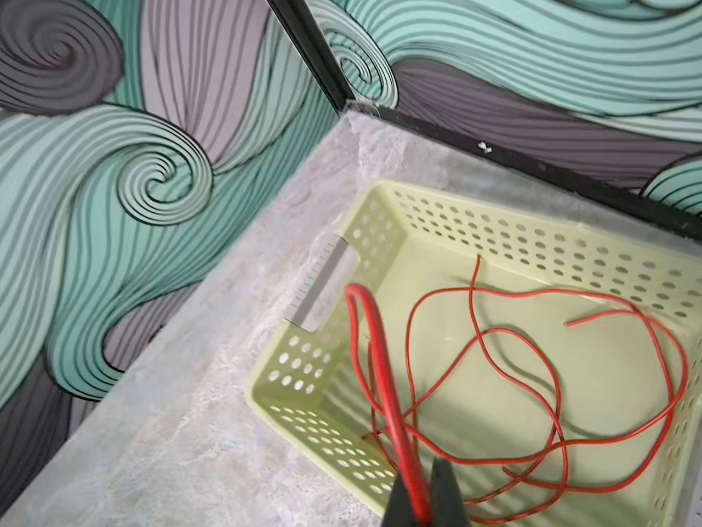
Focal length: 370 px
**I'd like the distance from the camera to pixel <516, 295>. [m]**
0.309 m

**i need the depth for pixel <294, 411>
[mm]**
326 mm

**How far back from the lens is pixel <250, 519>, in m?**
0.352 m

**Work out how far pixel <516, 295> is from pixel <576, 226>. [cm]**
9.4 cm

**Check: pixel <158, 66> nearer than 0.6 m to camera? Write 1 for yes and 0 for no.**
1

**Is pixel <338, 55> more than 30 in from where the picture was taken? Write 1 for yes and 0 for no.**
0

